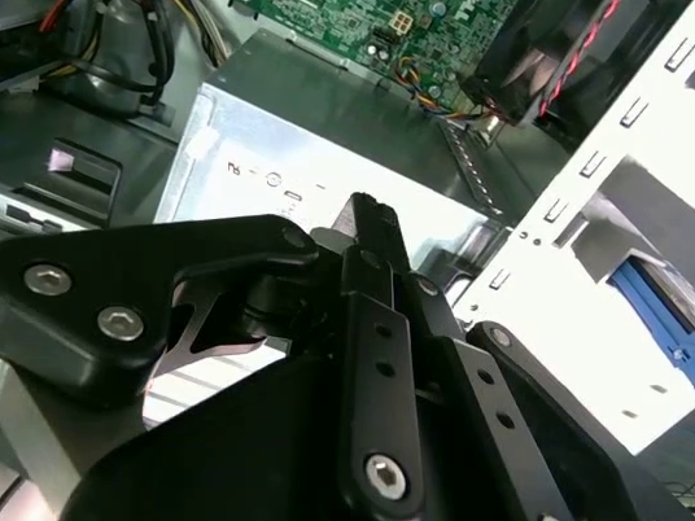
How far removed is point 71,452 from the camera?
0.06 metres

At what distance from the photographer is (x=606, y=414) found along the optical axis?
20.56 inches

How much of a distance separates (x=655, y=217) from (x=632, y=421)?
28.8 centimetres

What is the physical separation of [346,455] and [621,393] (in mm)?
528

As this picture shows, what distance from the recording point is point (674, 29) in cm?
17.0

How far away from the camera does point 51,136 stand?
0.950 ft

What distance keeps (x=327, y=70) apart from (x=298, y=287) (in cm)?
23.4

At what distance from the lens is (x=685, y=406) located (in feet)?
1.69

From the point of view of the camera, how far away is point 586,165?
19.6 cm

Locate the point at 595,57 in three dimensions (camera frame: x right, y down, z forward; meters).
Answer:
(0.091, -0.074, 0.189)

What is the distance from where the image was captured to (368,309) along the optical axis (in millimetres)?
96

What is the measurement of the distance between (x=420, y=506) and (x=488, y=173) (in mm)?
239

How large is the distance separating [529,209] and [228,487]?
184 mm

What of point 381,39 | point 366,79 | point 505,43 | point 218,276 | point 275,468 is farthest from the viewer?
point 366,79

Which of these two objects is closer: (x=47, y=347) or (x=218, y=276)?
(x=47, y=347)

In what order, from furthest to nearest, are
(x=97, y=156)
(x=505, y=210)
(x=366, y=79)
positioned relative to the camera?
(x=366, y=79) > (x=505, y=210) > (x=97, y=156)

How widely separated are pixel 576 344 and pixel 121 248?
1.524 feet

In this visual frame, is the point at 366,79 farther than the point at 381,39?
Yes

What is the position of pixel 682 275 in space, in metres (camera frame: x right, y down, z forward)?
(0.188, 0.008, 0.292)

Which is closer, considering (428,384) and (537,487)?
(537,487)

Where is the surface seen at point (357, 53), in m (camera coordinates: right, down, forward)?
(0.006, -0.130, 0.321)

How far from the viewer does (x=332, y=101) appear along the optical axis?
0.26m

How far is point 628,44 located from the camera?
18.3 centimetres
